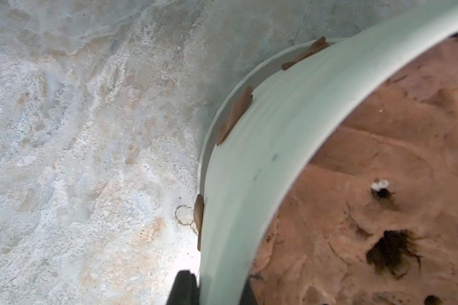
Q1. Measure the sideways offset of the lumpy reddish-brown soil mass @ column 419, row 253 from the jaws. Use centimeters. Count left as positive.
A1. -9.0

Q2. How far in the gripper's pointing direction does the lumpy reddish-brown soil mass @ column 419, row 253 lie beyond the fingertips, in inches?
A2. 0.8

